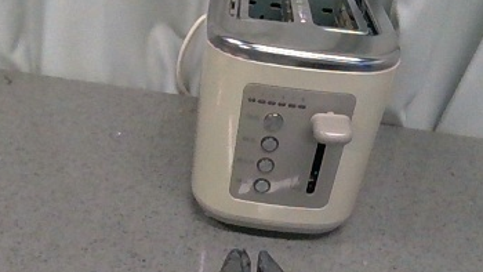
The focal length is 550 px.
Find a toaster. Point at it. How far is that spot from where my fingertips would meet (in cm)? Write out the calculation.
Where the fingertips would meet: at (245, 268), depth ~ 10.2 cm
Toaster: at (315, 126), depth ~ 40.9 cm
Ahead = object depth - fingertip depth = 40.9 - 10.2 = 30.7 cm
Right of the fingertips ~ 8.3 cm
Down from the fingertips ~ -4.9 cm
Total distance = sqrt(ahead**2 + right**2 + down**2) = sqrt(30.7**2 + 8.3**2 + (-4.9)**2) = 32.2 cm
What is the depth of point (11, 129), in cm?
62.6
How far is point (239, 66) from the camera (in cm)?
40.5
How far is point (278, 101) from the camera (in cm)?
41.1
